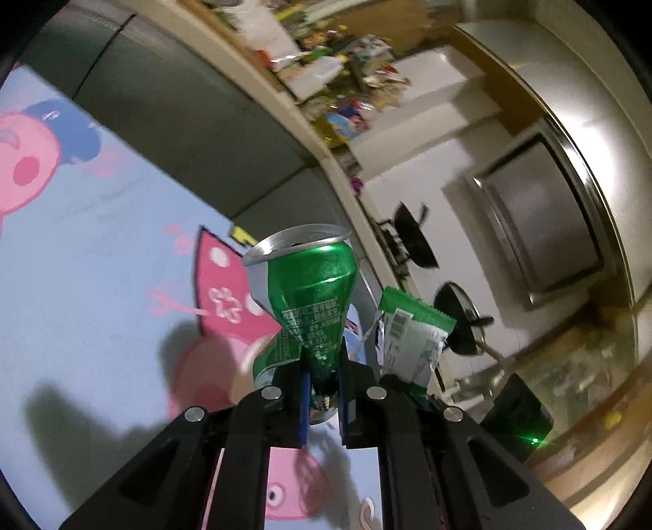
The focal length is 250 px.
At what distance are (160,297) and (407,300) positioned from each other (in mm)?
204

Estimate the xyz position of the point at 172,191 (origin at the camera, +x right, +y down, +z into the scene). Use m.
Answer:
(-0.176, -0.106, 0.243)

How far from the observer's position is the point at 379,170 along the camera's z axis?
1195 millimetres

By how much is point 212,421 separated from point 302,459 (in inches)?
9.52

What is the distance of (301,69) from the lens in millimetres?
627

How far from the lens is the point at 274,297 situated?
83 mm

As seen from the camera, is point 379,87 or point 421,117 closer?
point 379,87

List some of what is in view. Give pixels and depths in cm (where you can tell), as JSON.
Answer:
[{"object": "mat", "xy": [94, 261]}, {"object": "can", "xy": [307, 302], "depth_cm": 8.2}, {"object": "wrapper", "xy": [410, 332], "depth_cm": 17.4}]

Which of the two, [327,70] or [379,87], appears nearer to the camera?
[327,70]

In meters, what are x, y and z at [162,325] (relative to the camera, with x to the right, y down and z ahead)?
(-0.133, 0.038, 0.175)

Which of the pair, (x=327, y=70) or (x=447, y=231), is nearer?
(x=327, y=70)

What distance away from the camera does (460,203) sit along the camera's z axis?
1.098 m

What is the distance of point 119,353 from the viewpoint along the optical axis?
129mm

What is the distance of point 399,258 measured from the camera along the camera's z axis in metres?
0.994

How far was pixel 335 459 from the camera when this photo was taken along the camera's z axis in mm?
292

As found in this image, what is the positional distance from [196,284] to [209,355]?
7.3 centimetres

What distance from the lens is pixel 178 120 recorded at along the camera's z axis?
1.295 feet

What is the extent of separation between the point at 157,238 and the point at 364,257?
0.617 m
